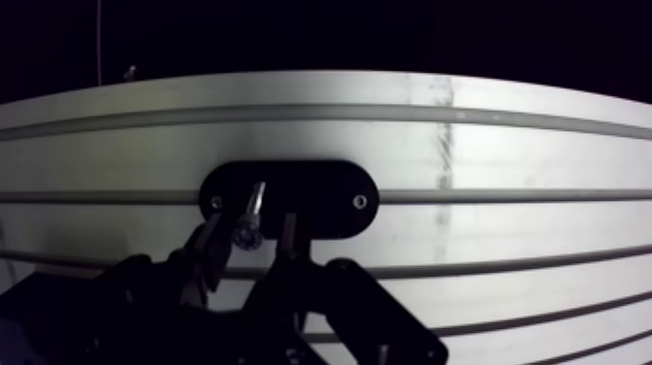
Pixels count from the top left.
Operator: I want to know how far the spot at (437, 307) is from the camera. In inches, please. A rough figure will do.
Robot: Looks like 9 inches.
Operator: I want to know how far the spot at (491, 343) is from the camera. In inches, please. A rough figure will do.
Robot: Looks like 10 inches.
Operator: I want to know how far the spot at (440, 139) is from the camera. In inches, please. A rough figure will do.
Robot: Looks like 8 inches.
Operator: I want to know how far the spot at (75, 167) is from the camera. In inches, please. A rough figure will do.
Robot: Looks like 8 inches.
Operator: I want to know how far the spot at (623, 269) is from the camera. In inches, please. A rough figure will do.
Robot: Looks like 9 inches.
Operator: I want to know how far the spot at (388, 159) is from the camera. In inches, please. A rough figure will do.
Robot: Looks like 8 inches.
